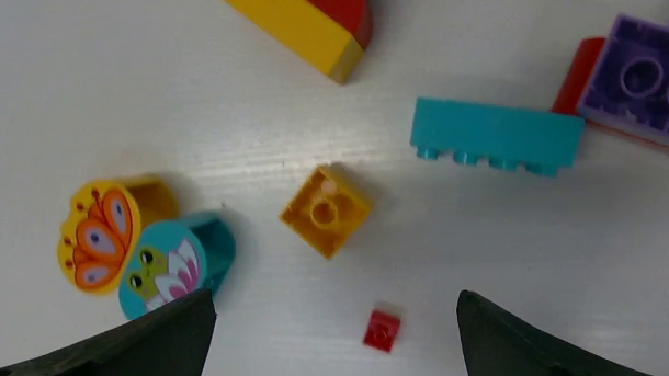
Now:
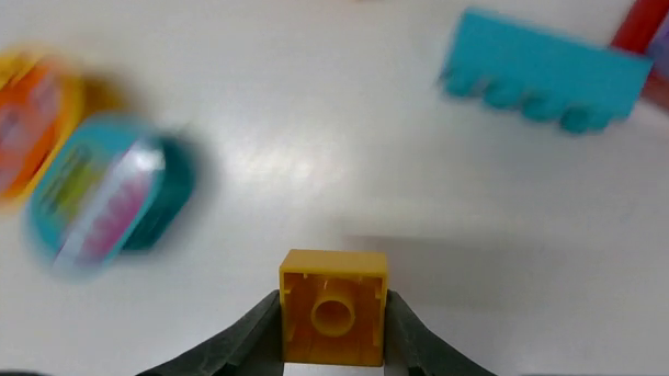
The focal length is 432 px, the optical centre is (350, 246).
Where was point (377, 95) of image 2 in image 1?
[369, 159]
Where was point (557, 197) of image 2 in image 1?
[533, 226]
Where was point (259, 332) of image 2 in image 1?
on the gripper
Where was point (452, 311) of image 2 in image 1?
hidden
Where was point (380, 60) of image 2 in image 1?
[367, 131]
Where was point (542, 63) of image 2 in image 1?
[490, 132]
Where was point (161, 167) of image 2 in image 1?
moved
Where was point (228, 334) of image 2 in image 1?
on the gripper
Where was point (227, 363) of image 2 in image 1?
on the gripper
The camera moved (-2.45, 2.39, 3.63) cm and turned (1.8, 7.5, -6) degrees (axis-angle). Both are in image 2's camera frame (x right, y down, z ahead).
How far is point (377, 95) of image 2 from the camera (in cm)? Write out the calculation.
Match in image 1: (369, 159)
Lens distortion: small
Corrected for the turn = (369, 159) rotated by (-1.8, -7.5, 6) degrees = (321, 172)
Shift in y = 172 − 95 = 77 px
Pixels from centre = 172 − 246 = -74 px
Depth = (focal length × move down − pixels from centre × move ahead) / shift = (432 × 2.39 − (-74) × 3.63) / 77 = (1032.48 − (-268.62)) / 77 = 1301.1 / 77 = 16.9 cm
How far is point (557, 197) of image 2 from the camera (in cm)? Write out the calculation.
Match in image 1: (533, 226)
Lens distortion: small
Corrected for the turn = (533, 226) rotated by (-1.8, -7.5, 6) degrees = (470, 256)
Shift in x = 470 − 557 = -87 px
Pixels from centre = 470 − 350 = 120 px
Depth = (focal length × move right − pixels from centre × move ahead) / shift = (432 × (-2.45) − 120 × 3.63) / (-87) = (-1058.4 − 435.6) / (-87) = -1494 / (-87) = 17.2 cm
